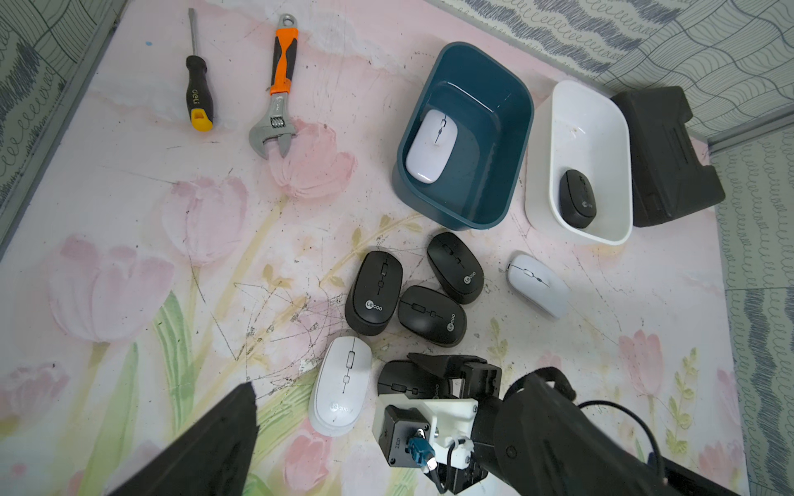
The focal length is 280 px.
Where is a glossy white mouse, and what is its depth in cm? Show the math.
Position in the image: (533, 280)
Edges: (510, 262), (567, 305)
Size in pixels = √((567 - 510)² + (305 - 262)²) = 71 px
Real size ≈ 10.9 cm
Depth = focal length · real size / size in pixels = 280 · 10.9 / 71 = 43.0 cm
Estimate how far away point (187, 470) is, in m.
0.065
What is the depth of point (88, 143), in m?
0.299
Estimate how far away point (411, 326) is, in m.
0.346
